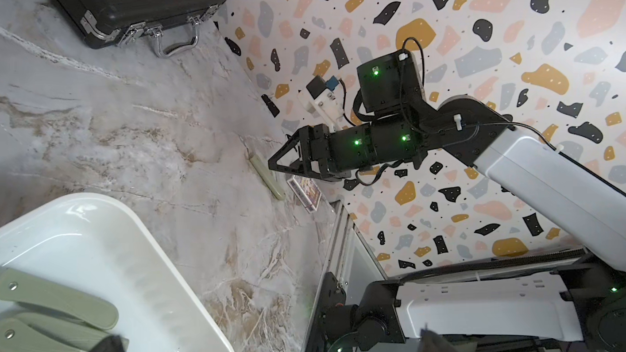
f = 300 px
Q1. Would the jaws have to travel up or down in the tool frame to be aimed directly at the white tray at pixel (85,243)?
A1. Shift down.

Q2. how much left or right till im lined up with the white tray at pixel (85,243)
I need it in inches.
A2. Best guess: 7.1 inches left.

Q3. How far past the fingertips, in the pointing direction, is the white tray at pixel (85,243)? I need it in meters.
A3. Still 0.169 meters.

